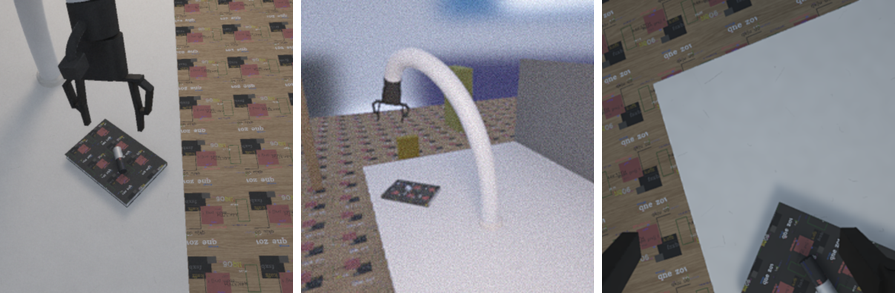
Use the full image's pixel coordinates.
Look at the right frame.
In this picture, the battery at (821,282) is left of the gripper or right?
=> Right.
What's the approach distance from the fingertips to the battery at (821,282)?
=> 210 mm.
